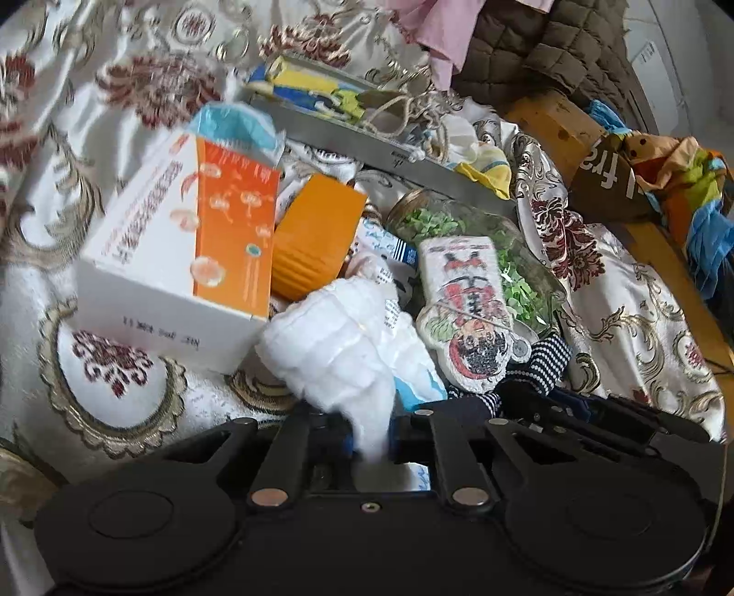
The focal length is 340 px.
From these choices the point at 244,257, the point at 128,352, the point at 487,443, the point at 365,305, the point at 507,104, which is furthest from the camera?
the point at 507,104

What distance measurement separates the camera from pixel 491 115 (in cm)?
58.9

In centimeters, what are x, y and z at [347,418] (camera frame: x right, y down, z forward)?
(-0.8, 3.4, 10.9)

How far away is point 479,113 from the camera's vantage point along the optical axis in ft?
2.019

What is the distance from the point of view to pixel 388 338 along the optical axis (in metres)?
0.178

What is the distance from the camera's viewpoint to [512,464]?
70 mm

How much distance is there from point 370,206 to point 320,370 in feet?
0.690

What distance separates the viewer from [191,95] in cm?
23.4

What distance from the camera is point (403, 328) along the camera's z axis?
0.189 meters

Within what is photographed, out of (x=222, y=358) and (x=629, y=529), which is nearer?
(x=629, y=529)

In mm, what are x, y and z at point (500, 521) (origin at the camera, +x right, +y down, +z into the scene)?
(24, 38, 53)

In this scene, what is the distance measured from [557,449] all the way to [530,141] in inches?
24.63

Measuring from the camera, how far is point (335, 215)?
0.192 meters

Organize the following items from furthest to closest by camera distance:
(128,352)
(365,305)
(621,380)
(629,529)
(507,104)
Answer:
(507,104)
(621,380)
(365,305)
(128,352)
(629,529)

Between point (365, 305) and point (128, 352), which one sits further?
point (365, 305)

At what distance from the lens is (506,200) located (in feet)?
1.311

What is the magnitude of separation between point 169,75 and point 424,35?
2.094ft

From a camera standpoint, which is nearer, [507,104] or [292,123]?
[292,123]

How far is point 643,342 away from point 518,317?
0.908 ft

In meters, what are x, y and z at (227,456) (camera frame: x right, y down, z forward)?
(-0.035, 0.034, 0.073)

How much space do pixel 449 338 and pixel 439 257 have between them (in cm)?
5.1

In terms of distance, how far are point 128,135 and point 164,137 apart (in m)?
0.031

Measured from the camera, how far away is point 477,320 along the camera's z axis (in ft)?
0.660
